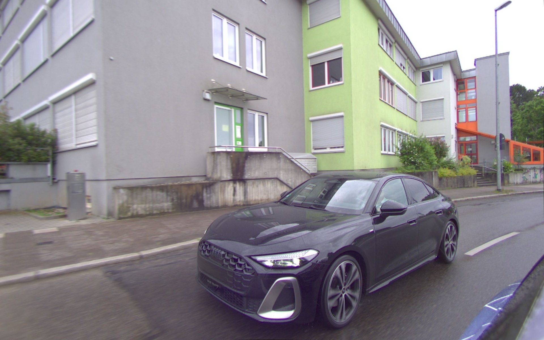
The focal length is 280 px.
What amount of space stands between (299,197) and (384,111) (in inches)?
596

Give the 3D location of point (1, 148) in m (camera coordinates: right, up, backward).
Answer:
(-7.97, 0.53, -8.40)

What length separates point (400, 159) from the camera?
2030 centimetres

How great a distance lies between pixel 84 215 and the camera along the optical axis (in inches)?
281

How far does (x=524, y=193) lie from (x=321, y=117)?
1191cm

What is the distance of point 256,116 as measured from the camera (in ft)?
39.4

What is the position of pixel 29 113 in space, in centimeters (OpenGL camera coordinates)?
(-961, 207, -1131)

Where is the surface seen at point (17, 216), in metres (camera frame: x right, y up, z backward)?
(-6.71, -1.27, -7.52)

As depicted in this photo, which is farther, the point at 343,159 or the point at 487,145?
the point at 487,145

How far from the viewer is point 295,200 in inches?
172

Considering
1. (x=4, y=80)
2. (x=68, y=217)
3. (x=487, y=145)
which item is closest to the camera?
(x=68, y=217)

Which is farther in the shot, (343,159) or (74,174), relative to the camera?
(343,159)

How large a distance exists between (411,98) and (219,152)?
21041 mm

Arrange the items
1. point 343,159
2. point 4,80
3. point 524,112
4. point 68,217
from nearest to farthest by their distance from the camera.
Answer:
1. point 68,217
2. point 343,159
3. point 4,80
4. point 524,112

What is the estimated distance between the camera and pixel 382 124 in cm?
1733

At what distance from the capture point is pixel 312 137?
14.9m

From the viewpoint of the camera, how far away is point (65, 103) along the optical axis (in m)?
9.07

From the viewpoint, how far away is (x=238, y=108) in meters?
11.1

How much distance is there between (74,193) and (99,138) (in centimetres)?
146

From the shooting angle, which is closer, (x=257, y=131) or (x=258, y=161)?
(x=258, y=161)

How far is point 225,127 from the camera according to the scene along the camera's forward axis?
10.6 meters

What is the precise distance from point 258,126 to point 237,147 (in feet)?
5.13

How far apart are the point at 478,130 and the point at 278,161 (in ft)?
85.0
